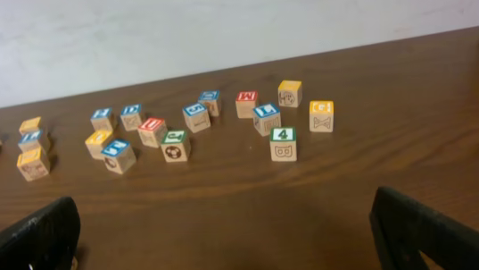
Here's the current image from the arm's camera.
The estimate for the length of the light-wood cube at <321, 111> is 40 mm.
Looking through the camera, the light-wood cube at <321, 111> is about 375 mm away.
